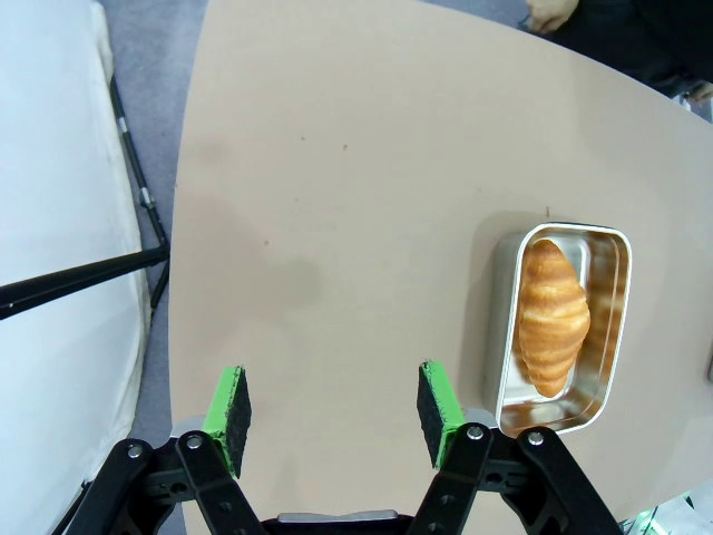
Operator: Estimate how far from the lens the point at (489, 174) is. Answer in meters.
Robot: Approximately 0.327 meters.
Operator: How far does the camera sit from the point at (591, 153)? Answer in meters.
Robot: Approximately 0.337 meters.
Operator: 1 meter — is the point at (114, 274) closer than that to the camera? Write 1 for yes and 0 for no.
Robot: 1
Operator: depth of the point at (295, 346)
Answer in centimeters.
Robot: Approximately 32.8 centimeters.
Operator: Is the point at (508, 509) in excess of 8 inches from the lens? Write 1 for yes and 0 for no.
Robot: 1
